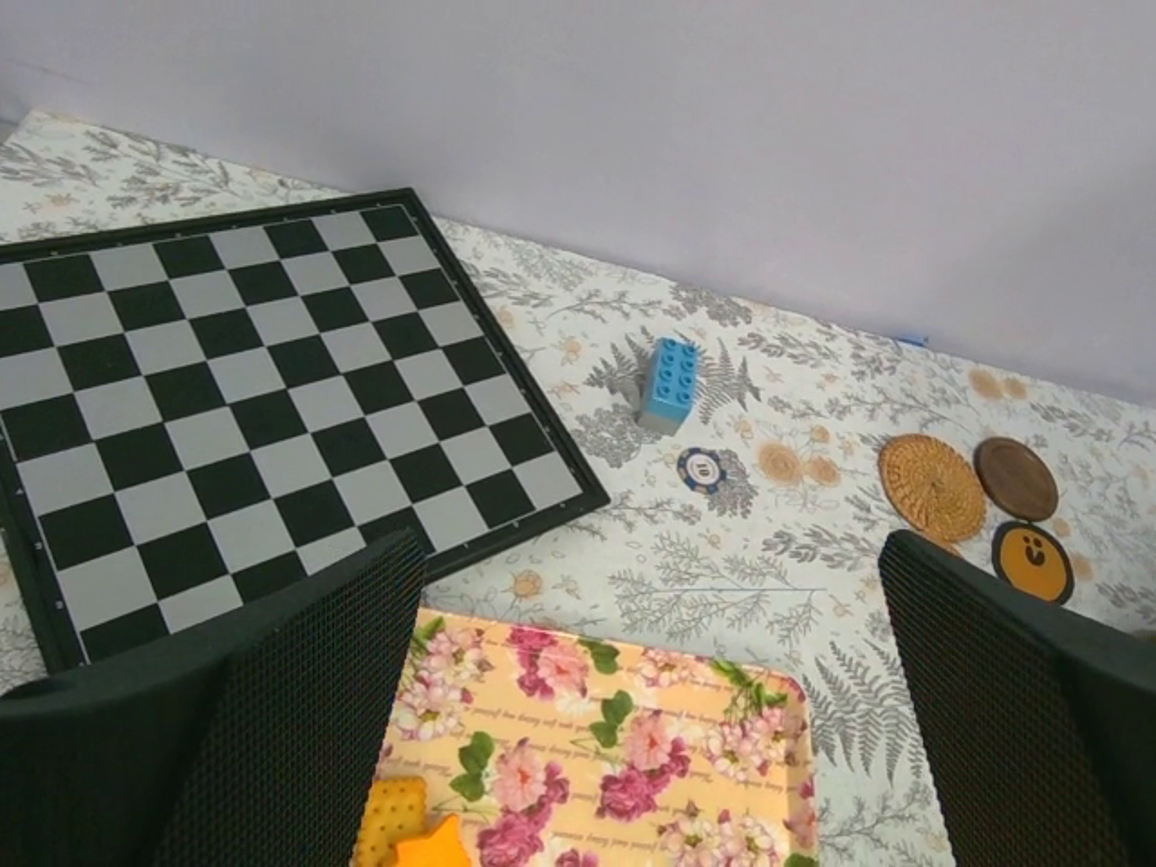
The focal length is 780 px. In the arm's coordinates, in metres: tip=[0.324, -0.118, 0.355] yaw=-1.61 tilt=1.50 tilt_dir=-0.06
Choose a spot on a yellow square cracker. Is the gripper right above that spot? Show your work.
Yellow square cracker: pixel (394, 804)
Going straight down, the gripper lands at: (440, 821)
Gap right in the picture ≈ -0.022 m
Gap up in the picture ≈ 0.009 m
Picture right, in the arm's axes = (cos(yaw), sin(yaw)) = (cos(-1.61), sin(-1.61)) = (-0.039, -0.999)
Picture up, in the arm's axes = (-sin(yaw), cos(yaw)) = (0.999, -0.039)
Move = gap right · picture right + gap up · picture up = -0.022 · (-0.039, -0.999) + 0.009 · (0.999, -0.039) = (0.010, 0.022) m
Target = tip + move = (0.324, -0.118) + (0.010, 0.022) = (0.334, -0.096) m
Length of the move = √(0.010² + 0.022²) = 0.024 m
Lined up (within 0.02 m)? 0.024 ≥ 0.02, so no
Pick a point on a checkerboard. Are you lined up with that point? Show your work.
Checkerboard: pixel (250, 398)
Going straight down, the gripper lands at: (440, 821)
Gap right in the picture ≈ -0.155 m
Gap up in the picture ≈ 0.232 m
Picture right, in the arm's axes = (cos(yaw), sin(yaw)) = (cos(-1.61), sin(-1.61)) = (-0.039, -0.999)
Picture up, in the arm's axes = (-sin(yaw), cos(yaw)) = (0.999, -0.039)
Move = gap right · picture right + gap up · picture up = -0.155 · (-0.039, -0.999) + 0.232 · (0.999, -0.039) = (0.238, 0.146) m
Target = tip + move = (0.324, -0.118) + (0.238, 0.146) = (0.562, 0.028) m
Length of the move = √(0.238² + 0.146²) = 0.279 m
Lined up (within 0.02 m)? 0.279 ≥ 0.02, so no
